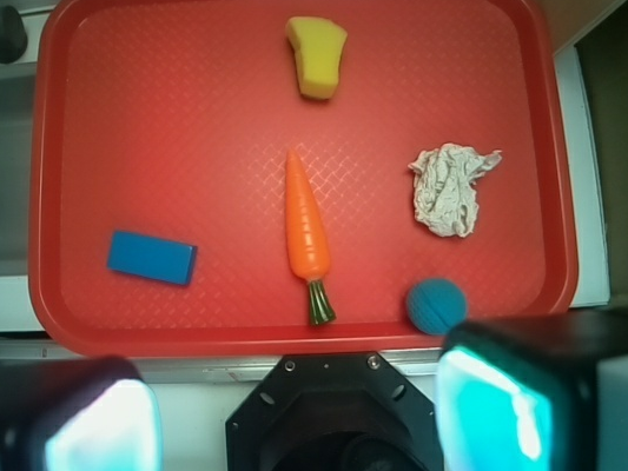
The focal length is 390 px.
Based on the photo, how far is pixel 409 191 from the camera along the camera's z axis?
293 mm

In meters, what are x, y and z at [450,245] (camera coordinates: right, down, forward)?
(0.101, 0.007, 0.290)

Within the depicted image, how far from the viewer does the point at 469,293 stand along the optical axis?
0.938 feet

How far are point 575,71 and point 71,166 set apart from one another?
42.0cm

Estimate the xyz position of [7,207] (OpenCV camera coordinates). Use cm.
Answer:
(-24.1, -2.2, 28.5)

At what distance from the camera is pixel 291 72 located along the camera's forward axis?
303 mm

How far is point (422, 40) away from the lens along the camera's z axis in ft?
1.020

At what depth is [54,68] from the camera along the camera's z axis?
28.3 cm

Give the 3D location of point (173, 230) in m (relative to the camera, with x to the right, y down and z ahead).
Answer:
(-0.104, -0.004, 0.284)

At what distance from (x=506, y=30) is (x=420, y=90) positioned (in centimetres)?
9.6

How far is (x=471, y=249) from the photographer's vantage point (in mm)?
291

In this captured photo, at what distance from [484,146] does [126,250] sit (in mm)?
278

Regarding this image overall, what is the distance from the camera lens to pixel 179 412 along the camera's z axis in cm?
27.3

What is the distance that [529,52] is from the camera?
0.309m

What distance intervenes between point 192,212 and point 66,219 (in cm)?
9.6

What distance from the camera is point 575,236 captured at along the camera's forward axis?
0.940 ft

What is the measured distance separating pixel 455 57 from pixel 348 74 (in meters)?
0.089

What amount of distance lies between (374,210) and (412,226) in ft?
0.102
